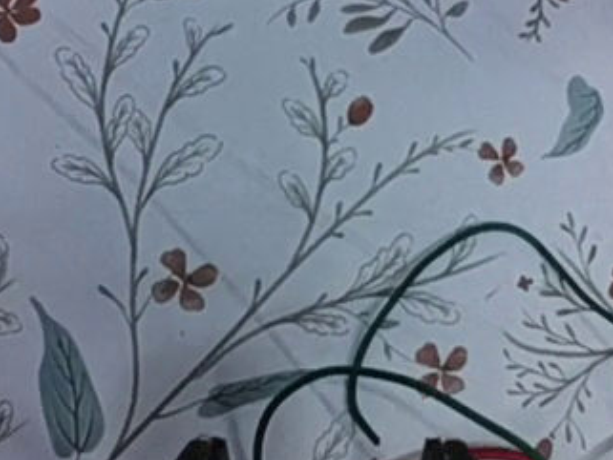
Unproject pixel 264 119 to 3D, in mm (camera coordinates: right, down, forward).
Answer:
(-10, -26, 150)

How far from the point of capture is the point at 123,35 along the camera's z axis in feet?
0.483

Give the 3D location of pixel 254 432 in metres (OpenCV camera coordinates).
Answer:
(-0.011, 0.045, 0.140)

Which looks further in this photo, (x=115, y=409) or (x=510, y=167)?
(x=510, y=167)

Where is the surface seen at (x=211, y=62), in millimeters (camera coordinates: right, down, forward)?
(-23, -40, 150)

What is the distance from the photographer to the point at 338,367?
0.475 ft

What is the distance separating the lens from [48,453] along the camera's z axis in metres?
0.131

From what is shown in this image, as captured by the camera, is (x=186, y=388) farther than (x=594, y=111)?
No

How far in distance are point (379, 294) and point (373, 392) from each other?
0.023 meters

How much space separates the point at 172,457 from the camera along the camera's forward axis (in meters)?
0.136

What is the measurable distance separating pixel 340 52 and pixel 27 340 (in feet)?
0.330

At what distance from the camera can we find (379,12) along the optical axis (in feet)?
0.523

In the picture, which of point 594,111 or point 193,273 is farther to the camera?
point 594,111

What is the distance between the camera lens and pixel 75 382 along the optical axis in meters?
0.135

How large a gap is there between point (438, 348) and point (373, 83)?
0.066 metres

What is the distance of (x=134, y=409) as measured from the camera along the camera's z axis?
0.446ft

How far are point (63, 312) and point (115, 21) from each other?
70mm

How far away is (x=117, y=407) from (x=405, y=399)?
0.211 feet

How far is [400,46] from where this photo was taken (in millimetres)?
159

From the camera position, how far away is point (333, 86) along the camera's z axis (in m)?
0.154

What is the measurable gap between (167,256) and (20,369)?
0.138 ft
